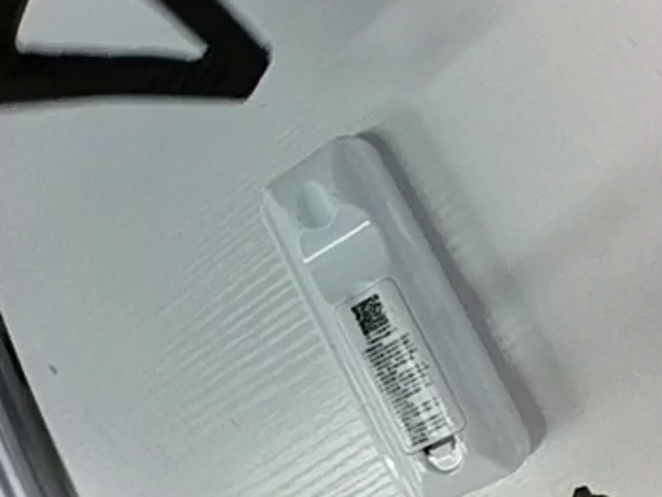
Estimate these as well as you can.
Comparing the spot at (x=101, y=217) with the spot at (x=613, y=408), the nearer to the camera is the spot at (x=613, y=408).
The picture puts the spot at (x=306, y=219) at a depth of 22.9 cm.
Looking at the spot at (x=289, y=418) and the spot at (x=653, y=353), the one further back is the spot at (x=289, y=418).
Between the spot at (x=88, y=215) and the spot at (x=374, y=137), the lens is nearest to the spot at (x=374, y=137).
